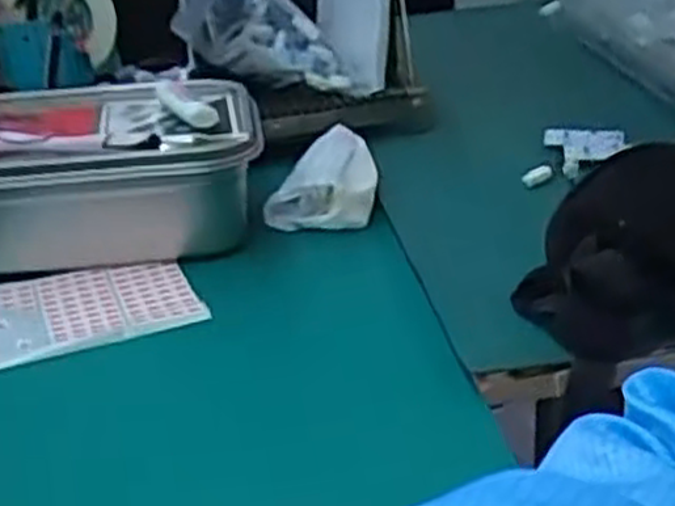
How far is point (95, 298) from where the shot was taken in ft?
2.188

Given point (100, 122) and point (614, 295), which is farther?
point (100, 122)

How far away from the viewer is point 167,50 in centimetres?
107.7

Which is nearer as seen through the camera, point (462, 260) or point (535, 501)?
point (535, 501)

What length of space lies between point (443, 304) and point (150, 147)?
46.8 centimetres

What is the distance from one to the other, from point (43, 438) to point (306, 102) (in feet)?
1.194

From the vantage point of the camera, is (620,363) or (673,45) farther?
(673,45)

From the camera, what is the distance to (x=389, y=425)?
30.24 inches

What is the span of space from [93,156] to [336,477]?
12.78 inches

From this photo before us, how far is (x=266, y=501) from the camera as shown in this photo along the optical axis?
78.5 centimetres

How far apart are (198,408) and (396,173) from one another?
315 millimetres

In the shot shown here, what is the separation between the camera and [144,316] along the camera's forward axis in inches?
25.29

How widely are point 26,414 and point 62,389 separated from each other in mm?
38

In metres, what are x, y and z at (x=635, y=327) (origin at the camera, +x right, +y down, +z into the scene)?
(0.172, 0.043, 0.548)

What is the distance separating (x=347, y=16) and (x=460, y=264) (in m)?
0.283

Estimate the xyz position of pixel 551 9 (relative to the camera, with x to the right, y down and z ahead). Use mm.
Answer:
(251, -285, 1141)

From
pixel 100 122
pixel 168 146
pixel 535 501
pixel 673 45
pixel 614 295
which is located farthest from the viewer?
pixel 673 45

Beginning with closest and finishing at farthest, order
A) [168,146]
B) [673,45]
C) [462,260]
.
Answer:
[168,146]
[673,45]
[462,260]

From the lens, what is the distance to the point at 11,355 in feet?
1.987

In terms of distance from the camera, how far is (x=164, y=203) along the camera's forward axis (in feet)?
2.260

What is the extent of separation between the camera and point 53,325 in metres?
0.636

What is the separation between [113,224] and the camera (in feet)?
2.280

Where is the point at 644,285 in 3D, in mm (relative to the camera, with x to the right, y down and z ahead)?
(177, 19, 548)
